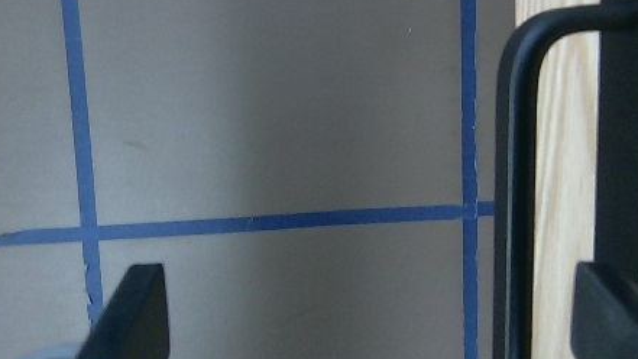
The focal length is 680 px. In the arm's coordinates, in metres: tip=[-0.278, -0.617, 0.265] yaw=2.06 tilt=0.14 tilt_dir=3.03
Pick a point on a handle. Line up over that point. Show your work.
Handle: at (631, 18)
Where the gripper would land: (315, 139)
Gap right in the picture ≈ 0.076 m
Gap up in the picture ≈ 0.062 m
Picture right, in the arm's axes = (cos(yaw), sin(yaw)) = (cos(2.06), sin(2.06)) = (-0.470, 0.883)
Picture up, in the arm's axes = (-sin(yaw), cos(yaw)) = (-0.883, -0.470)
Move = gap right × picture right + gap up × picture up = 0.076 × (-0.470, 0.883) + 0.062 × (-0.883, -0.470) = (-0.090, 0.038) m
Goal = tip + move = (-0.278, -0.617) + (-0.090, 0.038) = (-0.368, -0.579) m
Length of the move = √((-0.090)² + 0.038²) = 0.098 m
Already lined up (within 0.02 m)? 0.098 ≥ 0.02, so no
